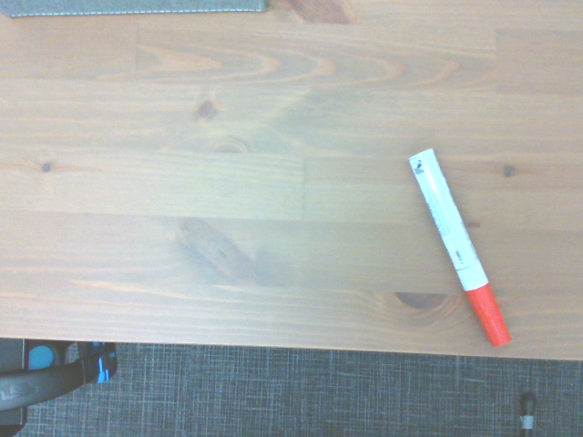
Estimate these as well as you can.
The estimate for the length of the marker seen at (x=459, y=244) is 132 millimetres.
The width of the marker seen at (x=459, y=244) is 16 millimetres.
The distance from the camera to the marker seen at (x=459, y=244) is 348 millimetres.
